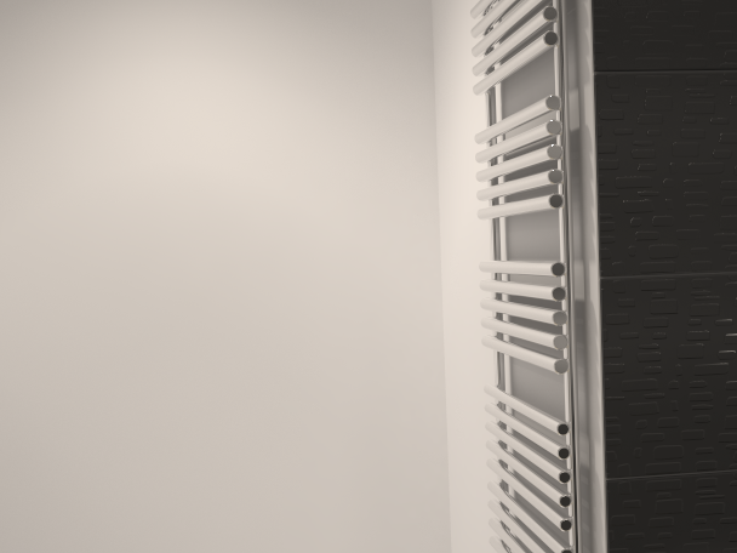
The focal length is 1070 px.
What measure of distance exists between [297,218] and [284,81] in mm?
329

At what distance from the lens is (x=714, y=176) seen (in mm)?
1481

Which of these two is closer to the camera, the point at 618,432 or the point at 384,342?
the point at 618,432

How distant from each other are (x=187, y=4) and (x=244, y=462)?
110 centimetres

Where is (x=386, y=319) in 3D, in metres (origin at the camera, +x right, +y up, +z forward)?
(0.04, -0.11, 2.64)

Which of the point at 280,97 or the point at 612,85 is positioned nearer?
the point at 612,85

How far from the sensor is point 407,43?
263 cm

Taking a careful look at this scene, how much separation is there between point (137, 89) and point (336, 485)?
106 cm

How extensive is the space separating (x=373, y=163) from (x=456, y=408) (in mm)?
626

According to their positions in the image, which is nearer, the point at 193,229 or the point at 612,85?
the point at 612,85

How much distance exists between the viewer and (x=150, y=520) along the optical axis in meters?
2.58

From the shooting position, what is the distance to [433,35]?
263 centimetres

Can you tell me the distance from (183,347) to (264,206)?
39cm

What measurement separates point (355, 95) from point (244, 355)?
686 millimetres

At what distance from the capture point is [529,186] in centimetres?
162

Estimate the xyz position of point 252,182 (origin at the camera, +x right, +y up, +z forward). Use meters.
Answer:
(-0.28, 0.22, 2.59)

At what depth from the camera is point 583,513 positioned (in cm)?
157

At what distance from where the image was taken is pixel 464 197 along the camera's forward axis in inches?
91.9

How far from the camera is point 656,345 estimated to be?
1.48 meters

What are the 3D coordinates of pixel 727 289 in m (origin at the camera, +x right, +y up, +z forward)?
(0.50, -0.02, 1.49)

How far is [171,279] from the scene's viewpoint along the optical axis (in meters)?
2.57
